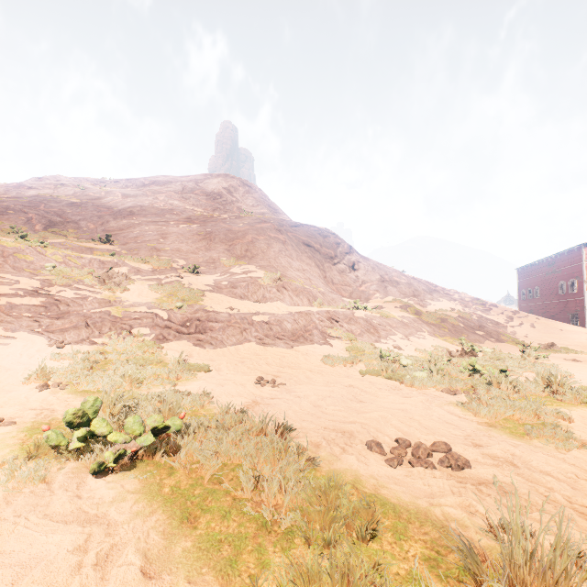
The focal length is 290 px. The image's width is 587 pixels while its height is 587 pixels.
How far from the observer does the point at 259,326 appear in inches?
385

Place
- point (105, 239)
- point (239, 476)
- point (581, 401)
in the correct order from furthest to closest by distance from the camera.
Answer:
point (105, 239) > point (581, 401) > point (239, 476)

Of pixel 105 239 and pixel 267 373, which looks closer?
pixel 267 373

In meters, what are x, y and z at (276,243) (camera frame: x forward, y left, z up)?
(20.47, 1.18, 3.49)

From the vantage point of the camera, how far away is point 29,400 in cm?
412

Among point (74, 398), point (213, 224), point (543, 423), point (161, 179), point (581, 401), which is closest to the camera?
point (543, 423)

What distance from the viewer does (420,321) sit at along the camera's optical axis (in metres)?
16.1

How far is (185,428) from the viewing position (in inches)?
120

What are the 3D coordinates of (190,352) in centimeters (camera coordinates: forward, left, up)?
(775, 272, -156)

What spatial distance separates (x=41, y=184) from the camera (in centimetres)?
2836

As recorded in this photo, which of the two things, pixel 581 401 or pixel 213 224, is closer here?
pixel 581 401

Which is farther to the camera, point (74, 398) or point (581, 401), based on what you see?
point (581, 401)

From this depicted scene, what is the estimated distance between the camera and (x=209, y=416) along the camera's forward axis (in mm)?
3701

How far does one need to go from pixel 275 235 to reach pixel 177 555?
2085cm

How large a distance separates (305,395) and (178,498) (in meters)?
3.15

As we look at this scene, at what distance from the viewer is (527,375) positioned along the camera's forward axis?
8016mm

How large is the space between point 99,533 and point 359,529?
1.51m

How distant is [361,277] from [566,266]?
29883mm

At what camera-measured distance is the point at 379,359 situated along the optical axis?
856 cm

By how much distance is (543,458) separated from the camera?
9.43 ft

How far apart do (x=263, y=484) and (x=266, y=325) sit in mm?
7860

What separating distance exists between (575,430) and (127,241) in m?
20.2

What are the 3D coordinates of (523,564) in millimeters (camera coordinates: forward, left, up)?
(1246, -975, -1151)
